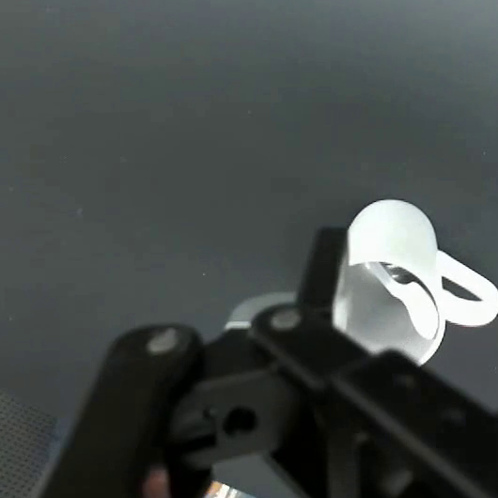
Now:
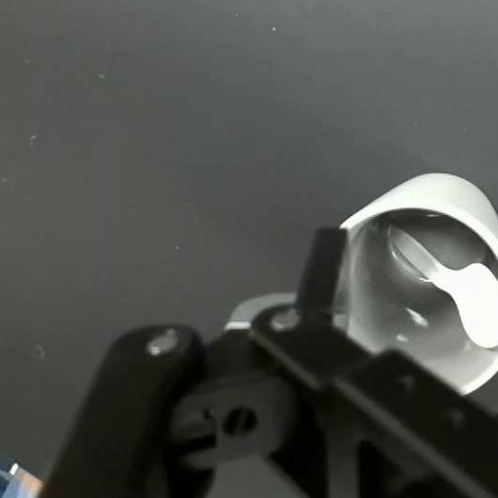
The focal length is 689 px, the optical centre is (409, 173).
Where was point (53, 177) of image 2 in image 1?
[101, 235]
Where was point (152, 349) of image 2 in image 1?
on the gripper
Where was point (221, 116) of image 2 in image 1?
[221, 177]
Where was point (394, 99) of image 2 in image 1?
[347, 151]
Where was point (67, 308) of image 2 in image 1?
[129, 326]
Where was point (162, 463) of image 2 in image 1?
on the gripper
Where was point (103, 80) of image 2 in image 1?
[127, 162]
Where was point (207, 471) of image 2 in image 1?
on the gripper
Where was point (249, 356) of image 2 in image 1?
on the gripper
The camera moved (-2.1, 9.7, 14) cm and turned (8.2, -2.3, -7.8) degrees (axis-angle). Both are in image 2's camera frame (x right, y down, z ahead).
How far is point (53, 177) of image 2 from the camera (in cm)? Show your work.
Match in image 1: (101, 235)
Lens distortion: small
With the camera's turn undone = (101, 235) rotated by (-8.2, 2.3, 7.8) degrees = (116, 293)
Disparity in y = 293 - 177 = 116 px
Pixels from centre = 293 - 173 = 120 px
Depth = (focal length × move down - pixels from centre × move ahead) / disparity = (689 × 9.7 - 120 × 14) / 116 = (6683.3 - 1680) / 116 = 5003.3 / 116 = 43.1 cm
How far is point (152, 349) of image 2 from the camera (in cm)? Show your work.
Match in image 1: it moves with the camera, so can't triangulate
Depth by eye ≈ 10.5 cm
